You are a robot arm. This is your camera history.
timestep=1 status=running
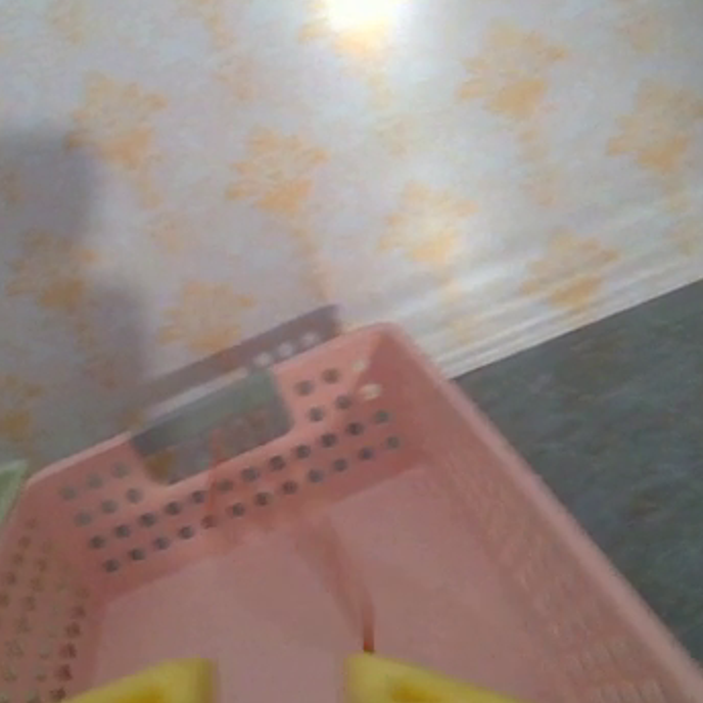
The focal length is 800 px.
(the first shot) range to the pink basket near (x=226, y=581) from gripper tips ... 316 mm
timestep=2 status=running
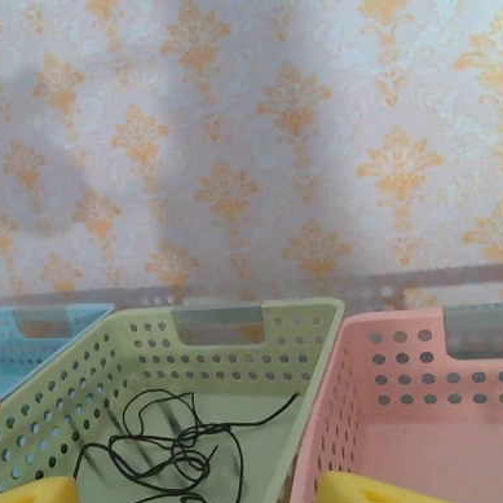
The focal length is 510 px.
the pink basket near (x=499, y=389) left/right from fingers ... right by 192 mm
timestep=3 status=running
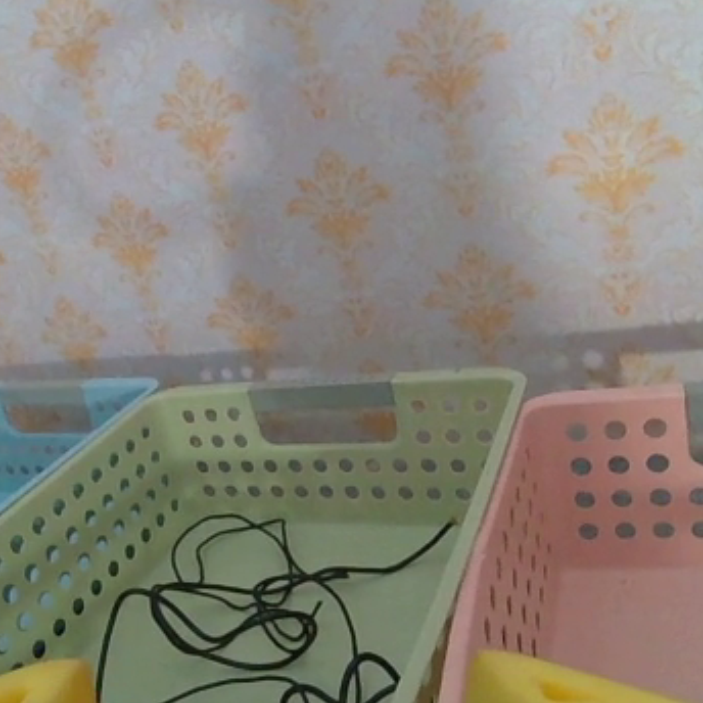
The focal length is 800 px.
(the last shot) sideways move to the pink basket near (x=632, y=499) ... right by 149 mm
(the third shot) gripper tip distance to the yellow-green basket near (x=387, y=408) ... 301 mm
